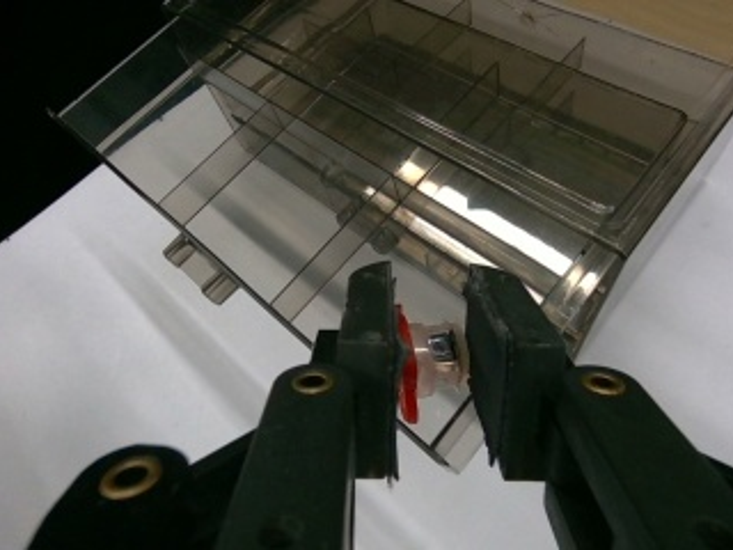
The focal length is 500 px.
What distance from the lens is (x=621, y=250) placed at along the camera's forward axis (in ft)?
0.428

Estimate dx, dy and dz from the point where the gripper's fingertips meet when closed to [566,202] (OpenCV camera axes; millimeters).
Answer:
(44, -27, 29)

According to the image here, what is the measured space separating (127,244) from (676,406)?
306mm

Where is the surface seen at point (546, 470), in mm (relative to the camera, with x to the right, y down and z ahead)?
(28, 30, 76)

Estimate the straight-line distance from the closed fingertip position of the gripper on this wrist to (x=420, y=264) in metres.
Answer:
0.146

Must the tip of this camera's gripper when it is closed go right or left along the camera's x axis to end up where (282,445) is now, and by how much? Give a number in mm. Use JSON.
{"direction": "left", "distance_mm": 24}

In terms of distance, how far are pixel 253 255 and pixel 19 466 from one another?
0.155m

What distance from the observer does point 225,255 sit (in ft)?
0.950

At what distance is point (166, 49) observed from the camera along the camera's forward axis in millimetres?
243

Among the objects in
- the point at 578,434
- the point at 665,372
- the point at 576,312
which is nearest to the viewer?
the point at 578,434

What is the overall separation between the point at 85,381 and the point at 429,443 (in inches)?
8.74

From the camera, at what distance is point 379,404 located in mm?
78

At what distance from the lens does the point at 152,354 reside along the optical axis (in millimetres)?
269

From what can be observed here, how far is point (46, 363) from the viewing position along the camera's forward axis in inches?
11.03

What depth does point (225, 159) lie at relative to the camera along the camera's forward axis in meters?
0.328

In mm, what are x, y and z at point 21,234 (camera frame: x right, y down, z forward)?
(-224, -26, 332)

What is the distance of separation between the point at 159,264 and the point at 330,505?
275mm

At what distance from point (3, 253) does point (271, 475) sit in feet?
1.162

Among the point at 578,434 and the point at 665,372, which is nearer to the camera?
the point at 578,434

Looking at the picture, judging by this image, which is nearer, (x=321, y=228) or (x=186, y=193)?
(x=321, y=228)

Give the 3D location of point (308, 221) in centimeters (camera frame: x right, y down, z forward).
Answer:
(-3.3, -3.1, 29.0)

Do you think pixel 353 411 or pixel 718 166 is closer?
pixel 353 411

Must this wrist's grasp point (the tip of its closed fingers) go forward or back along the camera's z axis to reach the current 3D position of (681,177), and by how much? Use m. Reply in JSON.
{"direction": "forward", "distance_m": 0.027}

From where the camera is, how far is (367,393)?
77 millimetres

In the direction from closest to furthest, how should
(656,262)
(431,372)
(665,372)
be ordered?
(431,372), (665,372), (656,262)

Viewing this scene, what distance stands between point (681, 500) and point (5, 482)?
301 mm

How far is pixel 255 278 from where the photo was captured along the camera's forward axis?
0.278 metres
